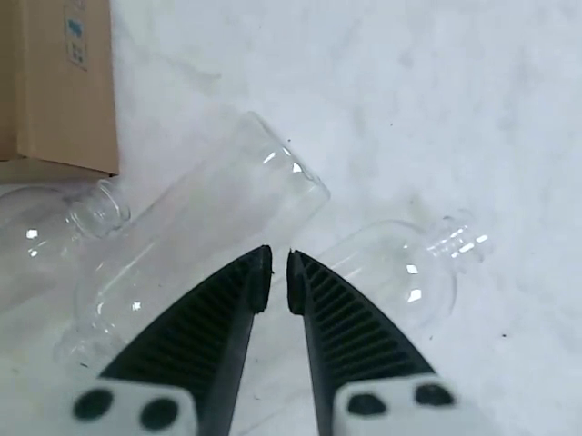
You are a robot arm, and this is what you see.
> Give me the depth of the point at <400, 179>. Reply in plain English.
17.1 cm or so.
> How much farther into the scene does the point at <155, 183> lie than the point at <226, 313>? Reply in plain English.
6.9 cm more distance.
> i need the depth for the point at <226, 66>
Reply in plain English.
It's roughly 17.7 cm from the lens.
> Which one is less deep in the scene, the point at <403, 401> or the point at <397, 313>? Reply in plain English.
Should be the point at <403, 401>.
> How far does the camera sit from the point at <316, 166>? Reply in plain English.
The point at <316, 166> sits about 17.3 cm away.
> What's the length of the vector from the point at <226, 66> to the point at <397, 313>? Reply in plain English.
About 12.8 cm.
